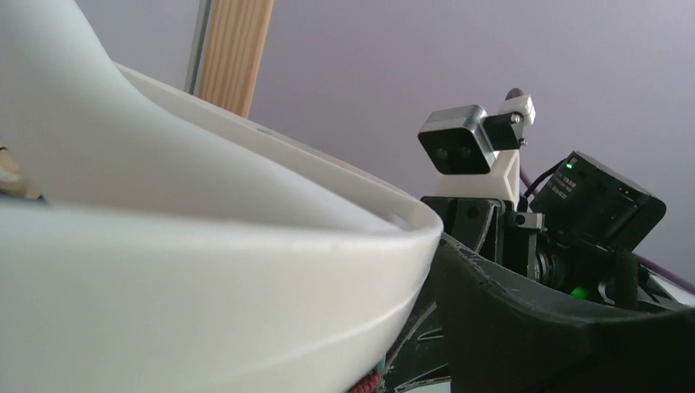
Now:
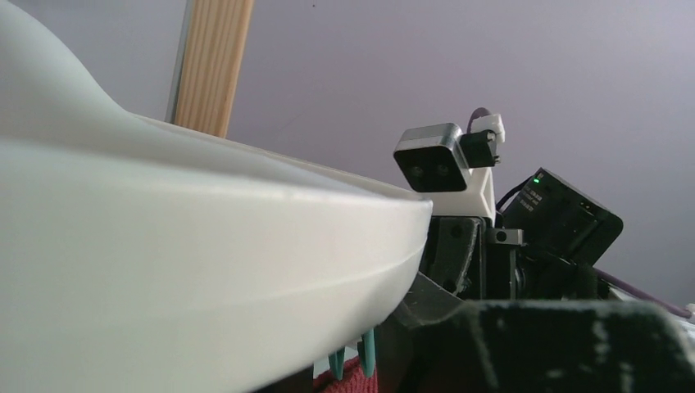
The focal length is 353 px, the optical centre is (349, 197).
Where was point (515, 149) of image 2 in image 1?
[544, 129]
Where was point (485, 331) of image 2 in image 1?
on the gripper
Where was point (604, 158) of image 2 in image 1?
[638, 141]
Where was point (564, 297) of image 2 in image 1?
[601, 285]
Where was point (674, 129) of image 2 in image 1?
out of view
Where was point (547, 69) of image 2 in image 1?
[584, 44]
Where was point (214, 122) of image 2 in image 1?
[239, 91]
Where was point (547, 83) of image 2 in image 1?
[583, 59]
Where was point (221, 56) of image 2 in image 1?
[249, 21]
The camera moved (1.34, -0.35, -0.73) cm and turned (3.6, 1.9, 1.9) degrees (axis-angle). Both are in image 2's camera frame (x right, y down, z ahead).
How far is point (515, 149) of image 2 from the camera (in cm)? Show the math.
Same point in image 1: (544, 129)
Lens distortion: small
Corrected for the turn = (544, 129) rotated by (-3.6, -1.9, -1.9) degrees = (525, 147)
Disparity in x = 525 − 515 = 10 px
Pixels from centre = 525 − 349 = 176 px
Depth = (focal length × move right − pixels from centre × move ahead) ÷ disparity = (353 × 1.34 − 176 × (-0.73)) ÷ 10 = (473.02 − (-128.48)) ÷ 10 = 601.5 ÷ 10 = 60.1 cm
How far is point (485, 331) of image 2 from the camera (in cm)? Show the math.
Same point in image 1: it moves with the camera, so can't triangulate
Estimated depth ≈ 3.2 cm
